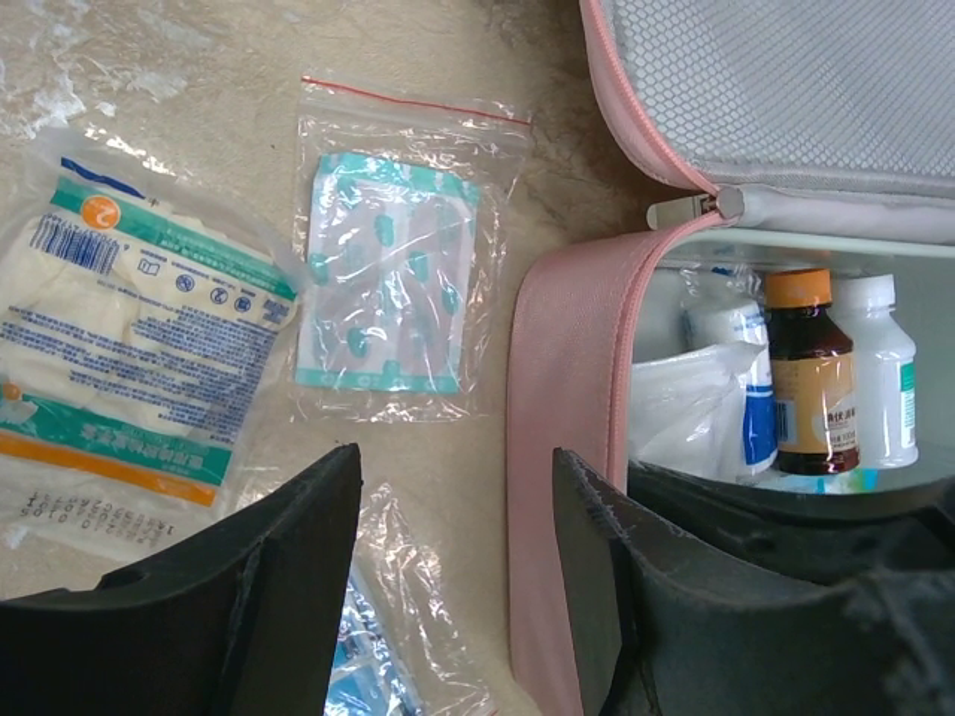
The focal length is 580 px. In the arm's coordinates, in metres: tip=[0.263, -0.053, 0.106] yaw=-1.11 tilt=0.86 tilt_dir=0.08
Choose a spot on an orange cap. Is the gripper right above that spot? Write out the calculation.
Orange cap: pixel (799, 290)
Going straight down, the gripper lands at: (371, 410)
Gap right in the picture ~ 0.198 m
Gap up in the picture ~ 0.052 m
Picture right, in the arm's axes = (cos(yaw), sin(yaw)) = (cos(-1.11), sin(-1.11)) = (0.445, -0.896)
Picture up, in the arm's axes = (-sin(yaw), cos(yaw)) = (0.896, 0.445)
Move = gap right * picture right + gap up * picture up = 0.198 * (0.445, -0.896) + 0.052 * (0.896, 0.445) = (0.135, -0.154) m
Goal = tip + move = (0.263, -0.053) + (0.135, -0.154) = (0.398, -0.207) m
Distance to move = sqrt(0.135**2 + (-0.154)**2) = 0.205 m
Lined up (within 0.02 m)? 0.205 >= 0.02, so no
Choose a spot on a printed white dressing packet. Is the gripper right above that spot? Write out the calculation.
Printed white dressing packet: pixel (127, 343)
Going straight down, the gripper lands at: (371, 410)
Gap right in the picture ~ -0.082 m
Gap up in the picture ~ 0.027 m
Picture right, in the arm's axes = (cos(yaw), sin(yaw)) = (cos(-1.11), sin(-1.11)) = (0.445, -0.896)
Picture up, in the arm's axes = (-sin(yaw), cos(yaw)) = (0.896, 0.445)
Move = gap right * picture right + gap up * picture up = -0.082 * (0.445, -0.896) + 0.027 * (0.896, 0.445) = (-0.012, 0.085) m
Goal = tip + move = (0.263, -0.053) + (-0.012, 0.085) = (0.251, 0.032) m
Distance to move = sqrt((-0.012)**2 + 0.085**2) = 0.086 m
Lined up (within 0.02 m)? 0.086 >= 0.02, so no
